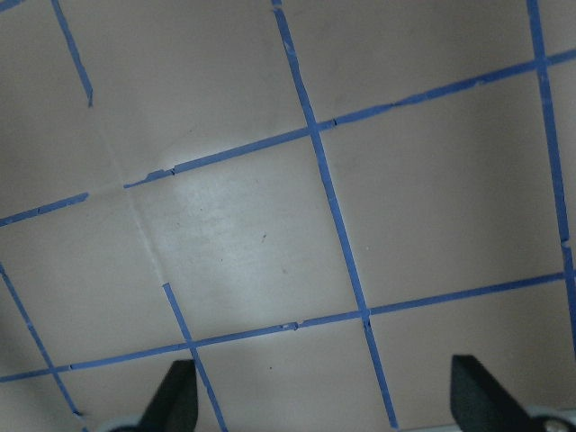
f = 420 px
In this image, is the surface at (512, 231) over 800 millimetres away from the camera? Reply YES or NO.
NO
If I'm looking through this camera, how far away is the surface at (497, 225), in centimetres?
47 centimetres
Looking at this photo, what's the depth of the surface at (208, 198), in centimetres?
52 centimetres
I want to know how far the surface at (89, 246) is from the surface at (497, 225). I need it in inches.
20 inches
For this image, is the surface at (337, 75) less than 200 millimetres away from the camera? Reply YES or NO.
NO
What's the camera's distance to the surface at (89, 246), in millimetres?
563 millimetres
